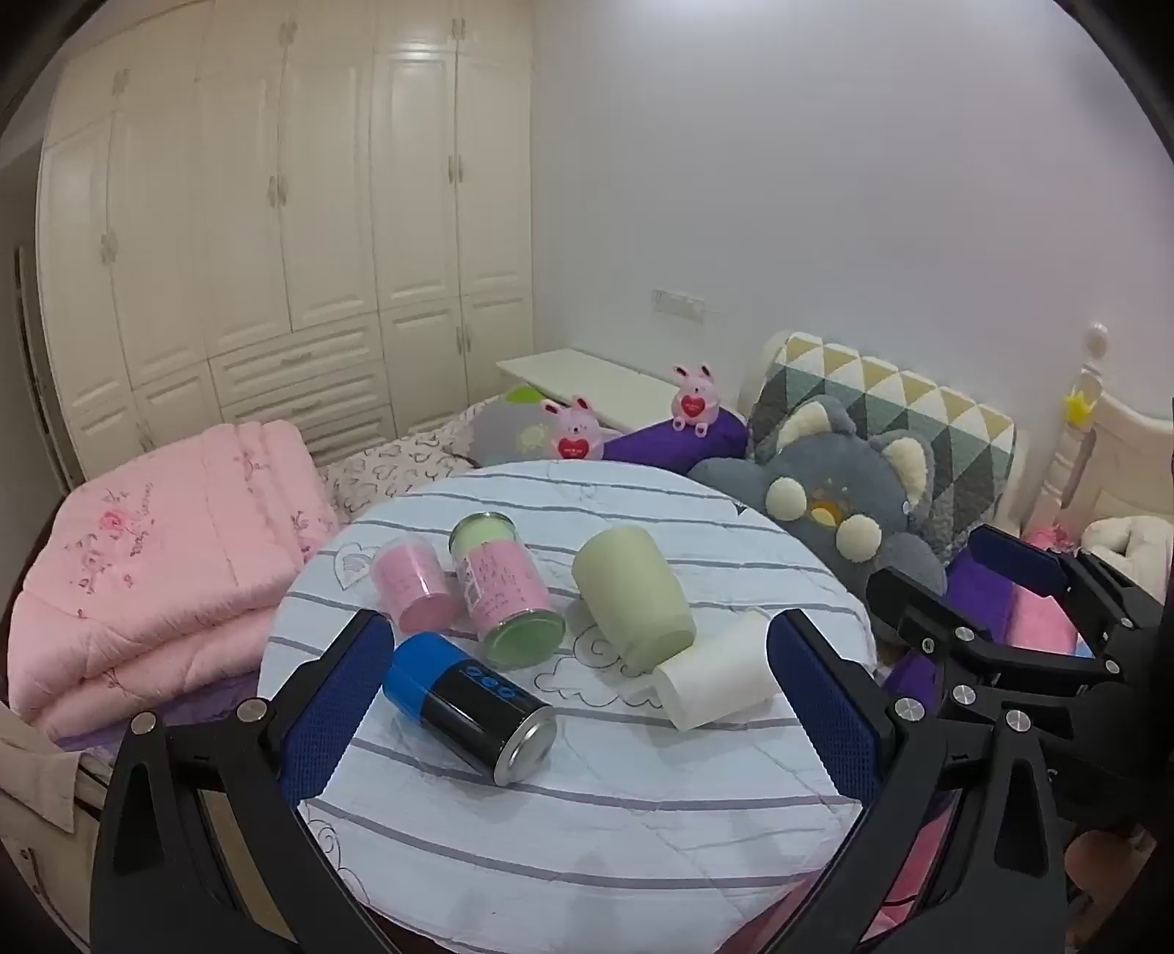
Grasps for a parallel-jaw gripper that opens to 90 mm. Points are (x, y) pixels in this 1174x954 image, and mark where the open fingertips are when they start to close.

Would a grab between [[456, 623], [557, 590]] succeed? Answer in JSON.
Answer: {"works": true}

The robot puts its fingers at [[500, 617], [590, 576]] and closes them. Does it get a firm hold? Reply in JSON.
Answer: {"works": false, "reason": "finger_hits_object"}

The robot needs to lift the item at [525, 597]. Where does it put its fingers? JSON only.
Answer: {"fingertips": [[450, 597], [545, 572]]}

